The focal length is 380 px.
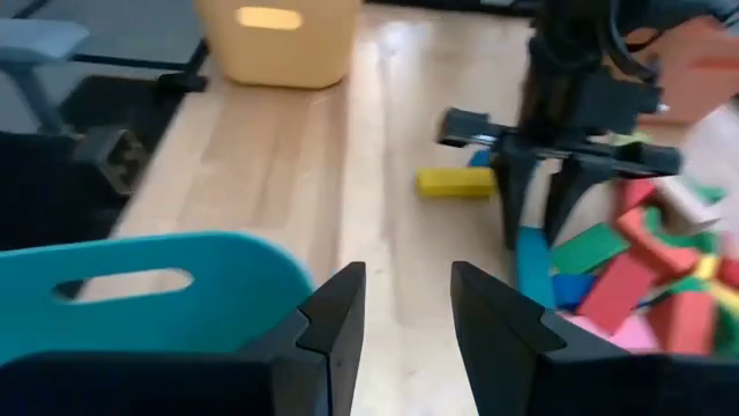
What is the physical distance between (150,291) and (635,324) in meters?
0.372

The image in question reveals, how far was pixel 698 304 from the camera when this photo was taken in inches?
10.61

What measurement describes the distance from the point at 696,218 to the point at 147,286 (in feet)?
1.527

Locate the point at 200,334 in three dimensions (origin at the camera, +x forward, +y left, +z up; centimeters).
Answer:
(22.0, 10.2, -7.4)

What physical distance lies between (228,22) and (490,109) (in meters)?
0.309

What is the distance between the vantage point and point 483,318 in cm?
7.8

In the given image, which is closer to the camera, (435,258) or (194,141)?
(435,258)

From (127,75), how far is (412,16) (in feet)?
1.380

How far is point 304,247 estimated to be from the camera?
0.311m

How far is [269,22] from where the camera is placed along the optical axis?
14.80 inches

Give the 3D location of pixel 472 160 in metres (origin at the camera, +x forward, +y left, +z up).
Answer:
(0.393, -0.107, 0.052)

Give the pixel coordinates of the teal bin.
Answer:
(137, 288)

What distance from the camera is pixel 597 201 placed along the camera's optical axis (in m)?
0.372

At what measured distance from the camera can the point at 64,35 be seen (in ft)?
1.587

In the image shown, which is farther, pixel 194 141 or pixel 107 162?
pixel 194 141

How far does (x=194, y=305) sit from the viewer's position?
0.660ft

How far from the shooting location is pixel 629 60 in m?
0.234

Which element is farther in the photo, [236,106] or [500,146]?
[236,106]
